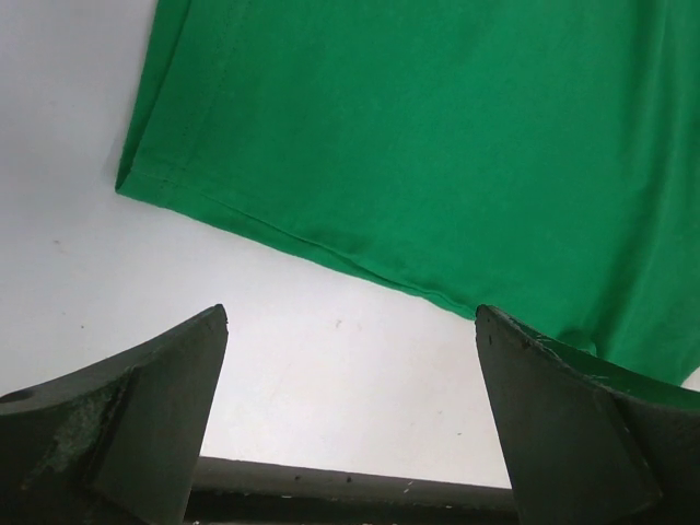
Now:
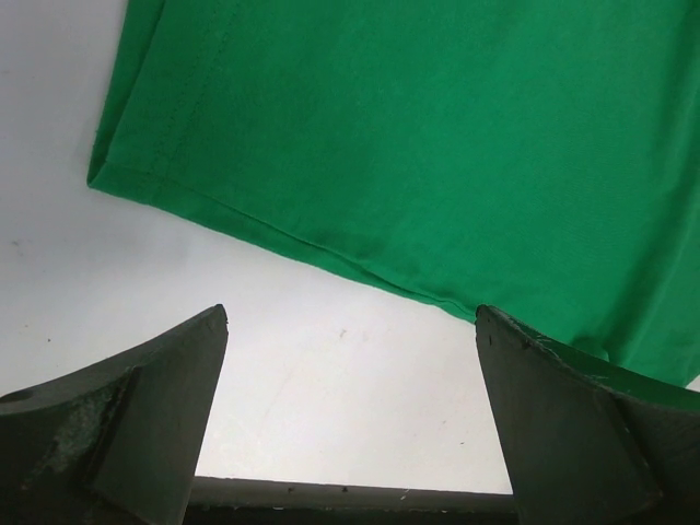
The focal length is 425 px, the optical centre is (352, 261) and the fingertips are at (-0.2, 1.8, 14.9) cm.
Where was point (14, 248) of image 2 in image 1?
[56, 246]
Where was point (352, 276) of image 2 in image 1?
[343, 269]
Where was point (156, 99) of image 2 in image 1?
[171, 119]
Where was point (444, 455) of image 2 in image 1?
[443, 446]
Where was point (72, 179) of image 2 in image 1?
[103, 187]
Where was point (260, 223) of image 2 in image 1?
[261, 223]
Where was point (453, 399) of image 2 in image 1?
[447, 390]
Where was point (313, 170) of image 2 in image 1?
[305, 176]
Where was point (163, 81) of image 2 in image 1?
[177, 104]
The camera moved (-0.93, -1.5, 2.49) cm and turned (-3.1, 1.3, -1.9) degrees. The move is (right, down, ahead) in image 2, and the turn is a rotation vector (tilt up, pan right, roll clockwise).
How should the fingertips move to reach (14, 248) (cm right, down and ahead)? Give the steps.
In image 1: (56, 246)
Lens distortion: small
Corrected for the turn = (56, 246) rotated by (3.1, -1.3, 1.9) degrees = (41, 212)
Disparity in y = 212 - 248 = -36 px
Pixels from centre = 212 - 261 = -49 px
Depth = (focal length × move down - pixels from centre × move ahead) / disparity = (425 × (-1.5) - (-49) × 2.49) / (-36) = (-637.5 - (-122.01)) / (-36) = -515.49 / (-36) = 14.3 cm
Right of the camera = (x - centre x) × depth / focal length = (14 - 352) × 14.3 / 425 = -11.4 cm
Down from the camera = (y - centre y) × depth / focal length = (248 - 261) × 14.3 / 425 = -0.4 cm
From the fingertips = (right, down, depth) - fingertips = (-11.4, -0.4, 14.3) - (-0.2, 1.8, 14.9) = (-11.2, -2.2, -0.6) cm
Between the fingers? no
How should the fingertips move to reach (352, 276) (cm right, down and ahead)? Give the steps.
In image 1: (343, 269)
Lens distortion: small
Corrected for the turn = (343, 269) rotated by (3.1, -1.3, 1.9) degrees = (333, 246)
Disparity in y = 246 - 276 = -30 px
Pixels from centre = 246 - 261 = -15 px
Depth = (focal length × move down - pixels from centre × move ahead) / disparity = (425 × (-1.5) - (-15) × 2.49) / (-30) = (-637.5 - (-37.35)) / (-30) = -600.15 / (-30) = 20.0 cm
Right of the camera = (x - centre x) × depth / focal length = (352 - 352) × 20.0 / 425 = 0.0 cm
Down from the camera = (y - centre y) × depth / focal length = (276 - 261) × 20.0 / 425 = 0.7 cm
From the fingertips = (right, down, depth) - fingertips = (0.0, 0.7, 20.0) - (-0.2, 1.8, 14.9) = (0.2, -1.1, 5.1) cm
Between the fingers? no
